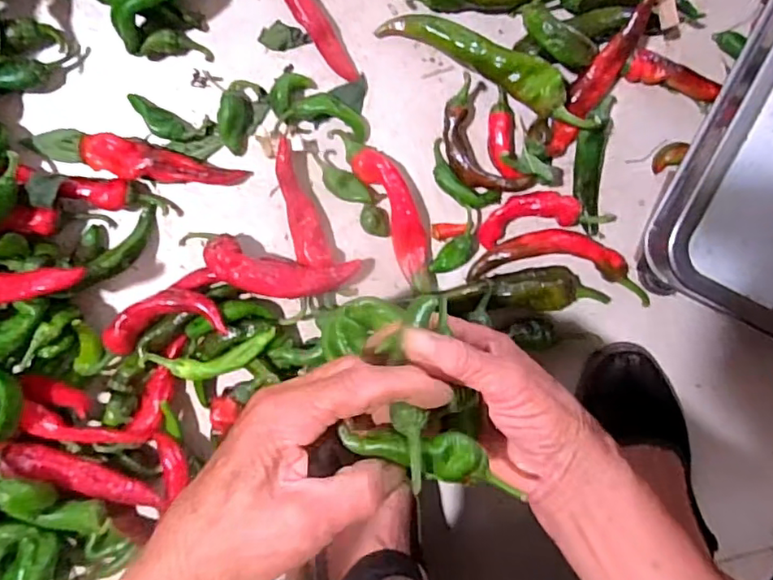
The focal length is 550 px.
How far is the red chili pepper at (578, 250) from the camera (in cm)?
43.3
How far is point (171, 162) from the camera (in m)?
0.40
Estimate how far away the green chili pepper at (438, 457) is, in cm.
27.1
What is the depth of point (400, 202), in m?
0.41
